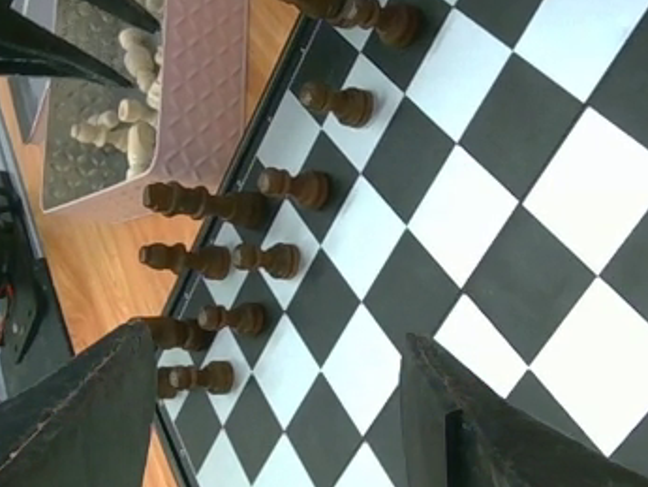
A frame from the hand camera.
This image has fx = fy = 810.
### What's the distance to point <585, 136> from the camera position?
24 cm

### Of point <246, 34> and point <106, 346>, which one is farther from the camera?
point <246, 34>

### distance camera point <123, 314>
53 cm

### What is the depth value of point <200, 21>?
42 cm

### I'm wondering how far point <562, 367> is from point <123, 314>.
35 cm

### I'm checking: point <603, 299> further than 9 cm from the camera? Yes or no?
yes

